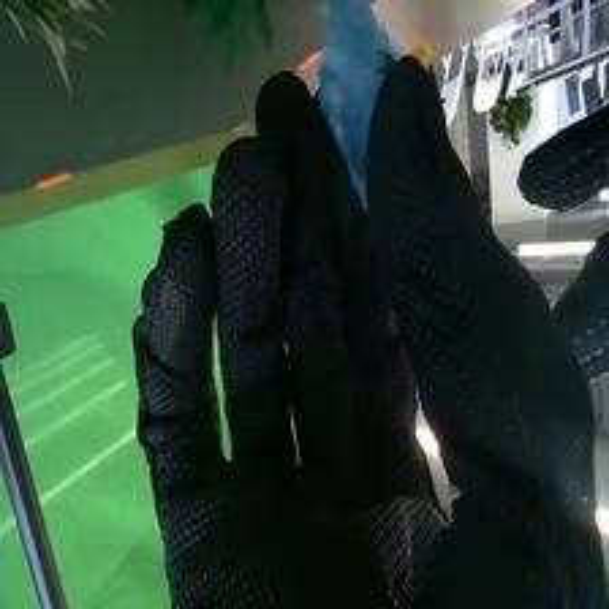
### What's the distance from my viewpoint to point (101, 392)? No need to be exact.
About 1001 millimetres

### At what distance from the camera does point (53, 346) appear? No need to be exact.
About 933 millimetres

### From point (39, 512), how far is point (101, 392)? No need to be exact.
About 787 millimetres

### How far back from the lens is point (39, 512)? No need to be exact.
About 321 millimetres

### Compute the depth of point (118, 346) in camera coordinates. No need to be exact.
About 1036 millimetres

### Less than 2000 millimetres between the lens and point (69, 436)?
Yes

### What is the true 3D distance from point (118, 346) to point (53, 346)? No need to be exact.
About 172 millimetres

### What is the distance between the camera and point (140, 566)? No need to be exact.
About 1065 millimetres

